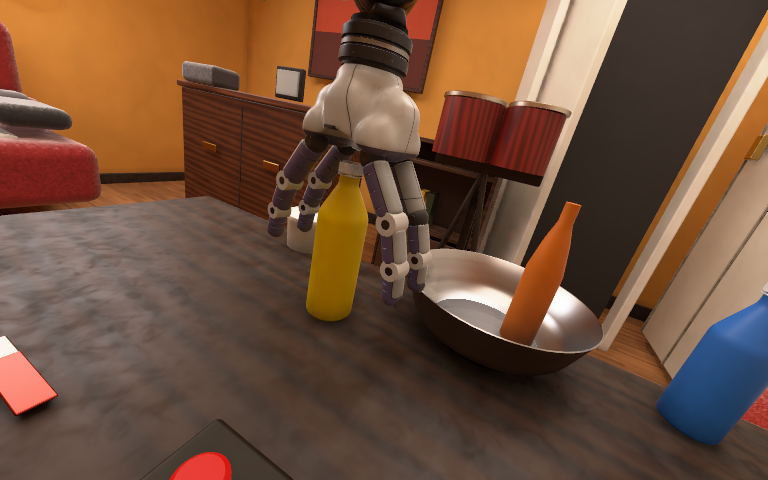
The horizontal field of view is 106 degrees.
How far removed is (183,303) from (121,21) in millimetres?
3531

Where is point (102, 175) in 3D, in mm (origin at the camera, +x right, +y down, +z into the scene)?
(-2639, -605, 2734)

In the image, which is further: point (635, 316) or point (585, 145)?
point (635, 316)

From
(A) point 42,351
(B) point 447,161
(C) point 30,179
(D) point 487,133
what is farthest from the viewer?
(C) point 30,179

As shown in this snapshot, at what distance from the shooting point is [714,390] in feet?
1.176

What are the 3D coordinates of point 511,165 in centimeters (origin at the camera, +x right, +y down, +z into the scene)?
(53.3, -31.1, 121.9)

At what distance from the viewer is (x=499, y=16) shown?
2359 mm

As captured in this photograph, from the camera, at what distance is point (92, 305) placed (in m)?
0.385

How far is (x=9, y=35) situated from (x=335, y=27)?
7.697 feet

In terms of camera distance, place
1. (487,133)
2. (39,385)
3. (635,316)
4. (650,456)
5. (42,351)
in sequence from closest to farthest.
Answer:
(39,385) < (42,351) < (650,456) < (487,133) < (635,316)

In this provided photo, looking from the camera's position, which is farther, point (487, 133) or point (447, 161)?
point (447, 161)

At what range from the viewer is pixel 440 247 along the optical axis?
148.2cm

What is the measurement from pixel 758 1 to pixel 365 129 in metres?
2.273

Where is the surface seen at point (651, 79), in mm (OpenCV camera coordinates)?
(1442, -865, 1572)

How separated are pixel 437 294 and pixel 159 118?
146.17 inches

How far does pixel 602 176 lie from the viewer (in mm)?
1760

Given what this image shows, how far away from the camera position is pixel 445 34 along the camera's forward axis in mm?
2565

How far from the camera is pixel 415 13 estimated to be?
8.379 feet

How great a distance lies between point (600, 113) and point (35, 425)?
2309mm

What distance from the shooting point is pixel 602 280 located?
1.879m

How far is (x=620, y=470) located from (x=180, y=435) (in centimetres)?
45.1

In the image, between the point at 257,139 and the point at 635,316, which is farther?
the point at 635,316

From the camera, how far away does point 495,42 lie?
241.1cm
